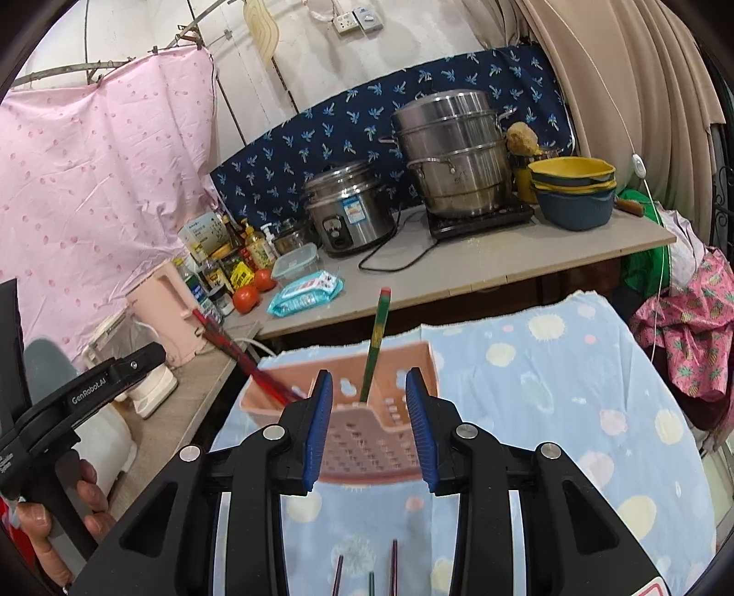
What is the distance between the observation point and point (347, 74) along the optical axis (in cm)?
83.0

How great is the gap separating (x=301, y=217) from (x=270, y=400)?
1.00 metres

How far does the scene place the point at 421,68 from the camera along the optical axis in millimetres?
700

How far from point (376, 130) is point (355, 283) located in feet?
1.96

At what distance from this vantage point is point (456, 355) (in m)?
0.41

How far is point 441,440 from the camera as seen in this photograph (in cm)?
7.5

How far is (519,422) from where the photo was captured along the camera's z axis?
278 millimetres

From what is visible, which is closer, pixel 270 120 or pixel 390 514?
pixel 390 514

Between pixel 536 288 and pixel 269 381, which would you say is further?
pixel 536 288

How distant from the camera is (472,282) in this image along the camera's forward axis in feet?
1.68

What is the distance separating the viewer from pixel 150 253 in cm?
73.1

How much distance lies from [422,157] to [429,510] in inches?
27.03

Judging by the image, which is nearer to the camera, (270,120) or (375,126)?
(375,126)

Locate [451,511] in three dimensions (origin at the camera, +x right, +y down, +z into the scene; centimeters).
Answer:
(8.2, 20.3, 22.2)

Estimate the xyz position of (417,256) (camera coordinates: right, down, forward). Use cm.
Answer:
(11.8, -12.6, 68.8)

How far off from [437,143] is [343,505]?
2.288 feet

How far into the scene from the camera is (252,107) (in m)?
0.93

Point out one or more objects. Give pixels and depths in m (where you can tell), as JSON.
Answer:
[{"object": "green chopstick", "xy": [376, 339]}, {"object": "holder", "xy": [367, 440], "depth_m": 0.235}]
